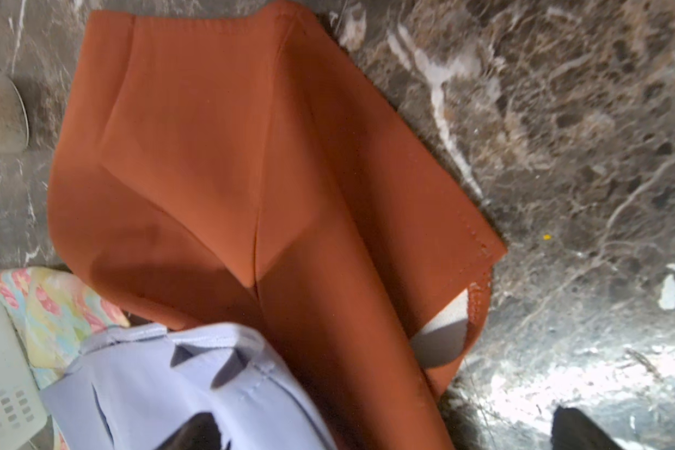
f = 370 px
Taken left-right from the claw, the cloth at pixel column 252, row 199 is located 5.7 centimeters left.
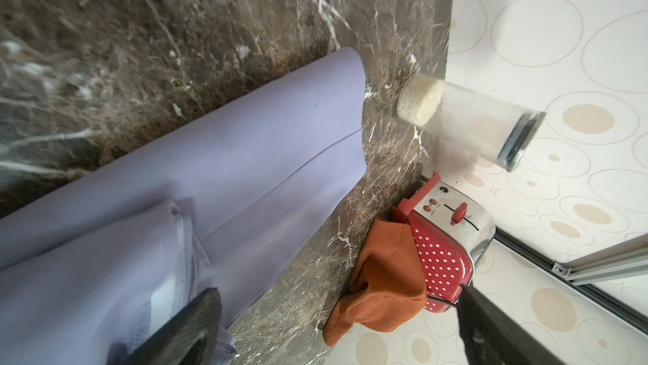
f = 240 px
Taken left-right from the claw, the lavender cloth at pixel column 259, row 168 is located 5.6 centimeters left.
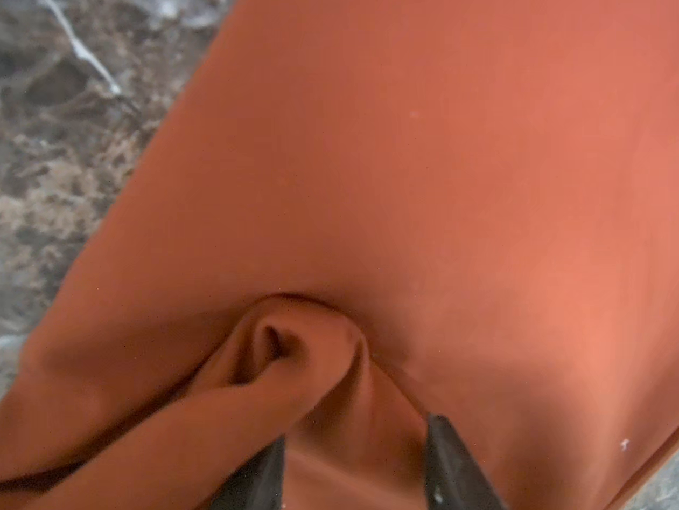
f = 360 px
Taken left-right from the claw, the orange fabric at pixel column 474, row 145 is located 3.1 centimeters right.
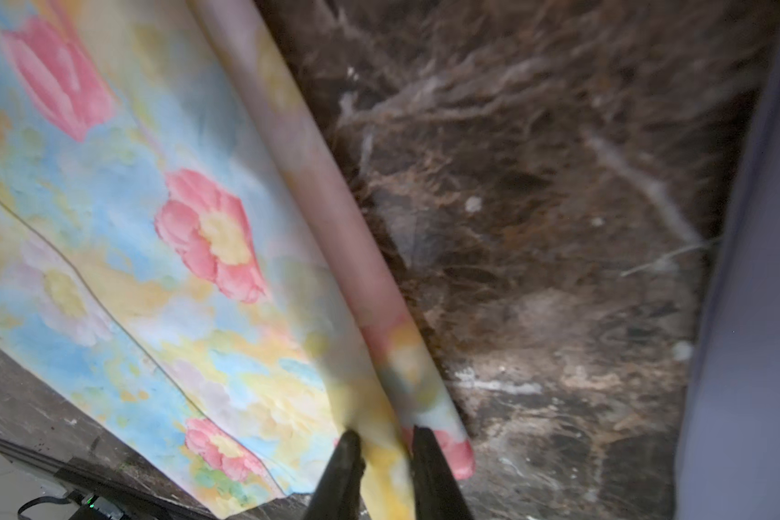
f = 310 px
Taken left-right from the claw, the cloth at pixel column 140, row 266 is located 8.7 centimeters left.
